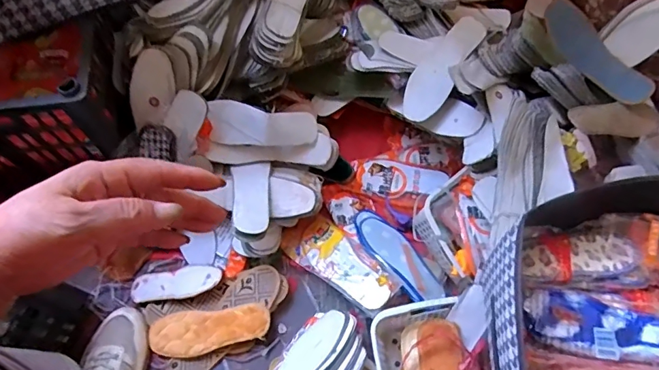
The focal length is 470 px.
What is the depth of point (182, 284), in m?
0.754
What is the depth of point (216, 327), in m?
0.723
